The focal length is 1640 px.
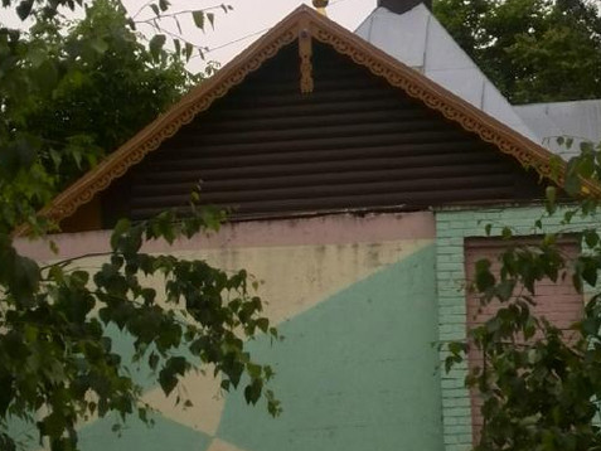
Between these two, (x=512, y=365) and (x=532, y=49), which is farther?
(x=532, y=49)

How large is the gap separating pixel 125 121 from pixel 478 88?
6.28m

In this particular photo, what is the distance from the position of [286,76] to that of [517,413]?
10.6 metres

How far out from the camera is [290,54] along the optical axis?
1443 centimetres

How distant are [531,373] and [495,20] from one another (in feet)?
111

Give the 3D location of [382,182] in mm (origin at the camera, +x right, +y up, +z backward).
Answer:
(714, 379, -14330)

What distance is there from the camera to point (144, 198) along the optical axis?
47.3 ft

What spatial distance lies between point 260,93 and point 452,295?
4.73m

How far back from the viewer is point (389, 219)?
10.5m

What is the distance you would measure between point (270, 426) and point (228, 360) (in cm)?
621

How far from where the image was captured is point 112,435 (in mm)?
10511

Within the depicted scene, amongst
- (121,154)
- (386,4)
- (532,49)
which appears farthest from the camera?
(532,49)

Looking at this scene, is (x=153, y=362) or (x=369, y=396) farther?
(x=369, y=396)

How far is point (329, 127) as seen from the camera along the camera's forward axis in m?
14.5

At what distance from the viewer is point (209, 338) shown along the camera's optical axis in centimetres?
435

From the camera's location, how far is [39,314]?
12.8ft

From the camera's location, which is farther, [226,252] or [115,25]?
[226,252]

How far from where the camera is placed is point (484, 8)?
39.0 metres

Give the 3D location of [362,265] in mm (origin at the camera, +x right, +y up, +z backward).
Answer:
(394, -252, -10489)

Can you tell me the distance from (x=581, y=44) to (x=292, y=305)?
22.0m

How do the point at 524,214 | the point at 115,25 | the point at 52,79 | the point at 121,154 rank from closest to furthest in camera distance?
the point at 52,79, the point at 115,25, the point at 524,214, the point at 121,154

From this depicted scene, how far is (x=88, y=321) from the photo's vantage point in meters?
4.17

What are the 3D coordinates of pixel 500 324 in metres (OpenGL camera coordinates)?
(0.50, -0.25, -4.11)
